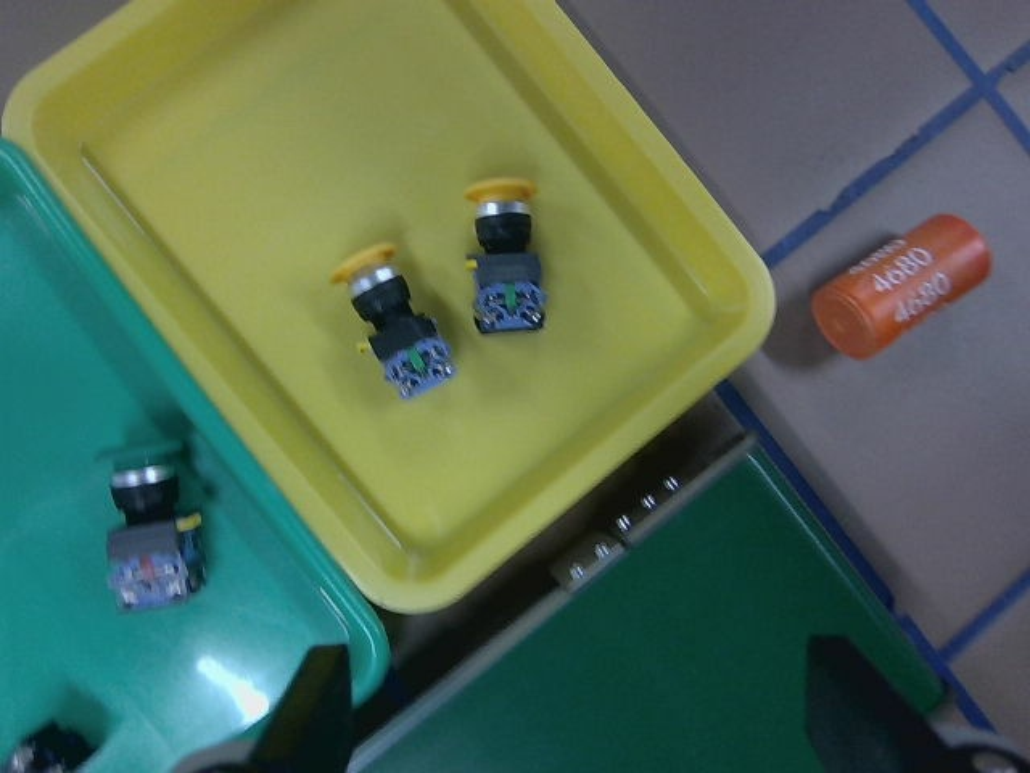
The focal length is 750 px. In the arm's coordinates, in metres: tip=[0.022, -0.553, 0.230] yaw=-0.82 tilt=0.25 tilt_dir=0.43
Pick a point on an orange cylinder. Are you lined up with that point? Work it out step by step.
Orange cylinder: at (924, 269)
Spot straight below the gripper: (511, 557)
Gap right in the image ~ 0.210 m
Gap up in the image ~ 0.138 m
Image right, in the arm's axes = (cos(yaw), sin(yaw)) = (cos(-0.82), sin(-0.82)) = (0.682, -0.731)
Image up, in the arm's axes = (-sin(yaw), cos(yaw)) = (0.731, 0.682)
Move = gap right * image right + gap up * image up = 0.210 * (0.682, -0.731) + 0.138 * (0.731, 0.682) = (0.244, -0.059) m
Target = tip + move = (0.022, -0.553) + (0.244, -0.059) = (0.266, -0.612) m
Length of the move = sqrt(0.244**2 + (-0.059)**2) = 0.251 m
Lined up (within 0.02 m)? 0.251 >= 0.02, so no
